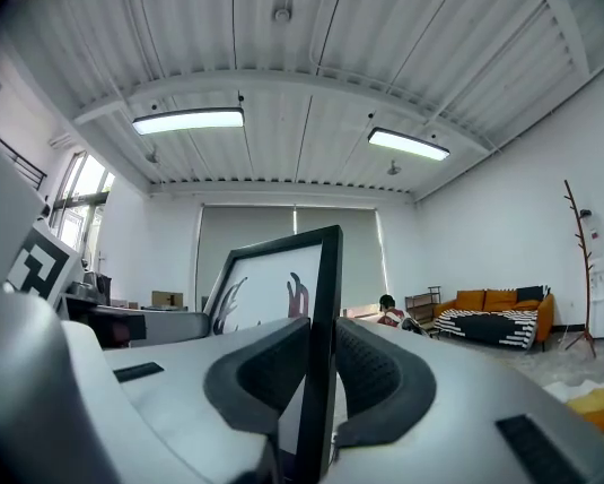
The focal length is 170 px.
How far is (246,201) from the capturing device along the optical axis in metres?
3.063

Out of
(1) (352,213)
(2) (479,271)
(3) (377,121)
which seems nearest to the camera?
(3) (377,121)

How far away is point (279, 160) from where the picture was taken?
2402mm

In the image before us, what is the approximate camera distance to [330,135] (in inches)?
75.29

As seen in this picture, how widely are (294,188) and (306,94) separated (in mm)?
1831

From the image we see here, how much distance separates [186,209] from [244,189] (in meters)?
1.144

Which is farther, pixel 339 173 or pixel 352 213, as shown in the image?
pixel 352 213

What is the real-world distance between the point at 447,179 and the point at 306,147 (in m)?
2.554

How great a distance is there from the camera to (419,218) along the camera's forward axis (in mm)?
3251

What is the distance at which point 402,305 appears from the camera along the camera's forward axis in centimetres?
280.5

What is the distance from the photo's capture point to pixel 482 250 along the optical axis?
1.833m

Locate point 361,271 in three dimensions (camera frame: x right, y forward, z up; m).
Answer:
(1.103, 3.025, -0.565)

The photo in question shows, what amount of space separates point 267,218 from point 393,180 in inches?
98.42

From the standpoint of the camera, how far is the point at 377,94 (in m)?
1.213

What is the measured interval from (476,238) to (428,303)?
5.056 feet

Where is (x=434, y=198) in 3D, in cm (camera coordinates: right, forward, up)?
(268.1, 281.7, 88.2)

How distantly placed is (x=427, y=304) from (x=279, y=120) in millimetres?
3893

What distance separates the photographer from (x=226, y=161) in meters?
2.372

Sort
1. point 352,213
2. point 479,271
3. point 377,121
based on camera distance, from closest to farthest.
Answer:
point 377,121, point 479,271, point 352,213

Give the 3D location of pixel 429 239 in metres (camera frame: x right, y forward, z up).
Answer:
(2.627, 2.964, 0.038)

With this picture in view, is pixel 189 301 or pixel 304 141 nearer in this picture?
pixel 304 141

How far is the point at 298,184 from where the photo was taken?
3023 millimetres
